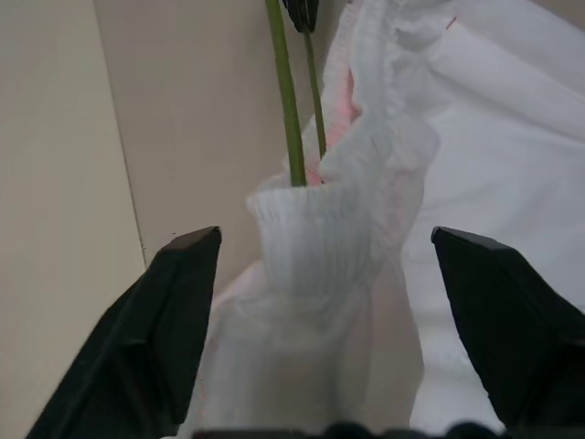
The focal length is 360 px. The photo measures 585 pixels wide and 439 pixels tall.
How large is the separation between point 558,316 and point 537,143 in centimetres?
19.1

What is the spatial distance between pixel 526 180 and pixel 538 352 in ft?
0.59

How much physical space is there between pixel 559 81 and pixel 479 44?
0.178 feet

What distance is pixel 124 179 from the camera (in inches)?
12.49

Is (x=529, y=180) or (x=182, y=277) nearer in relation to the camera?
(x=182, y=277)

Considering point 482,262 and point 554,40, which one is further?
point 554,40

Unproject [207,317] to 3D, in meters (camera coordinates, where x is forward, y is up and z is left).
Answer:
(0.087, -0.024, 0.020)

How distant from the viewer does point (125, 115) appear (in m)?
0.34

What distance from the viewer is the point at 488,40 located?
0.764 feet

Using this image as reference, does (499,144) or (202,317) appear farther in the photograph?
(499,144)

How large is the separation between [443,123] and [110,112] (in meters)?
0.30

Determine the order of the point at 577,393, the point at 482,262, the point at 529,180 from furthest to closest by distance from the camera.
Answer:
the point at 529,180, the point at 482,262, the point at 577,393

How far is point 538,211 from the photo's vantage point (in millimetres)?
203

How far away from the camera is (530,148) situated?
0.696ft

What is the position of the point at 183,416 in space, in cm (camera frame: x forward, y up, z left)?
(7.0, -3.9, 2.1)

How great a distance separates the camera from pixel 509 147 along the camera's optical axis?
8.50 inches

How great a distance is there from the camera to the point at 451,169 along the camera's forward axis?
0.727 ft

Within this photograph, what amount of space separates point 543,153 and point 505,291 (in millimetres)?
184

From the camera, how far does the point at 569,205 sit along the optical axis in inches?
7.81

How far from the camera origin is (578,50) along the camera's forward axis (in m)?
0.21

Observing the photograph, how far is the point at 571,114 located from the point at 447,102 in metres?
0.07

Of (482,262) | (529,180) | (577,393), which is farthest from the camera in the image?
(529,180)

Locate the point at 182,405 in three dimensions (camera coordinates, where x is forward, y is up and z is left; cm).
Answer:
(7.0, -3.6, 2.1)
